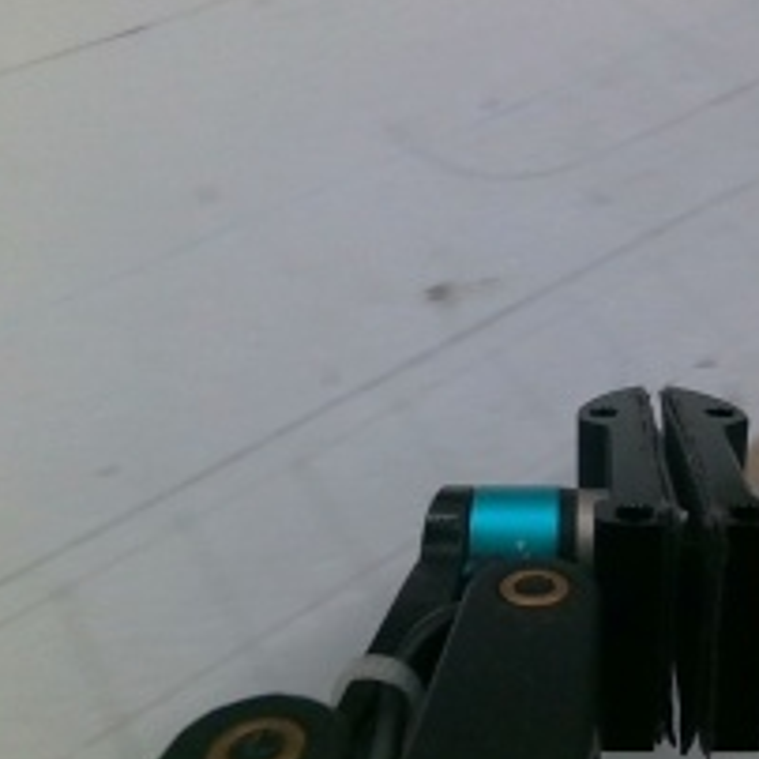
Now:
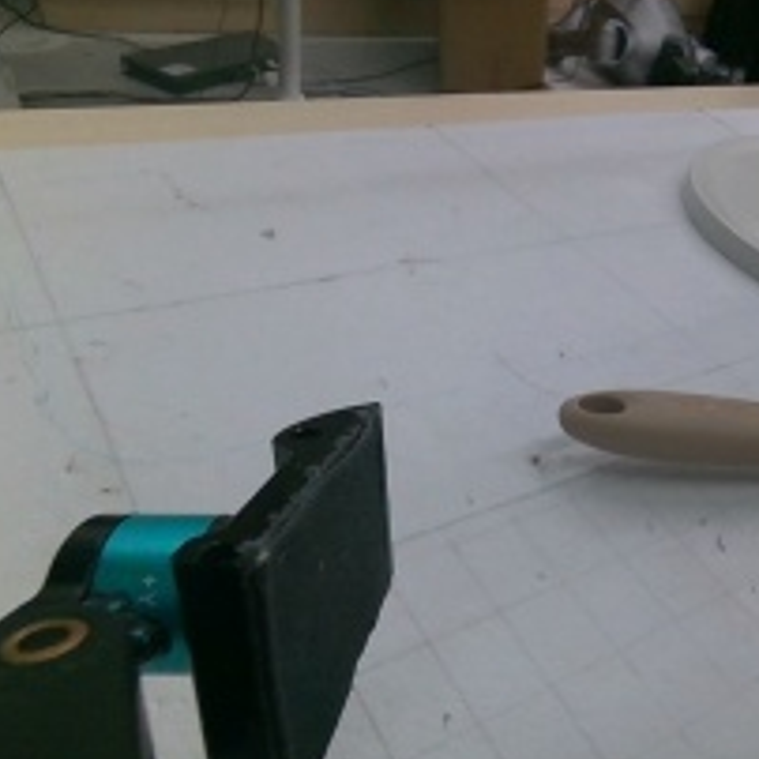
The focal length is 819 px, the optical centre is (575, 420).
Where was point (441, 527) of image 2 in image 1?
[282, 432]
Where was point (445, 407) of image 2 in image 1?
[300, 221]
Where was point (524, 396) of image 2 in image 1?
[425, 184]
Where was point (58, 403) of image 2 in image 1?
out of view
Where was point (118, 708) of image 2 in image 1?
on the gripper
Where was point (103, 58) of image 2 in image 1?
out of view
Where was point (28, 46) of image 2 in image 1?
out of view
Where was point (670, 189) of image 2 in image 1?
out of view
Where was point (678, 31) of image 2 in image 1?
out of view
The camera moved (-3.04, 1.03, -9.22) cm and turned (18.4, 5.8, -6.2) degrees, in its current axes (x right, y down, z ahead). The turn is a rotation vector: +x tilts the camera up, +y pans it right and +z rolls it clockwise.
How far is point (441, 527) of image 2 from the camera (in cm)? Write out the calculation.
Match in image 1: (282, 432)
Lens distortion: small
Without the rotation = (282, 432) rotated by (-18.4, -5.8, 6.2) degrees = (151, 671)
Shift in x = 151 - 441 = -290 px
Pixels from centre = 151 - 575 = -424 px
Depth = (focal length * move right - pixels from centre * move ahead) / shift = (819 * (-3.04) - (-424) * (-9.22)) / (-290) = (-2489.76 - 3909.28) / (-290) = -6399.04 / (-290) = 22.1 cm
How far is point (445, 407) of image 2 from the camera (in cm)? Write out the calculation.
Match in image 1: (300, 221)
Lens distortion: small
Without the rotation = (300, 221) rotated by (-18.4, -5.8, 6.2) degrees = (224, 452)
Shift in x = 224 - 445 = -221 px
Pixels from centre = 224 - 575 = -351 px
Depth = (focal length * move right - pixels from centre * move ahead) / shift = (819 * (-3.04) - (-351) * (-9.22)) / (-221) = (-2489.76 - 3236.22) / (-221) = -5725.98 / (-221) = 25.9 cm
